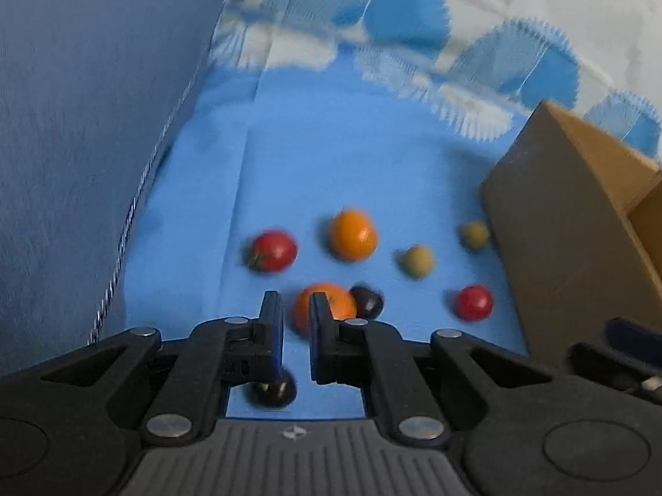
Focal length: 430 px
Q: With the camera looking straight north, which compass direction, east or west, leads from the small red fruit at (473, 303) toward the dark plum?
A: west
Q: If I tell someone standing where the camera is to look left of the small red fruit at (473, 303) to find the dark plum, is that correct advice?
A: yes
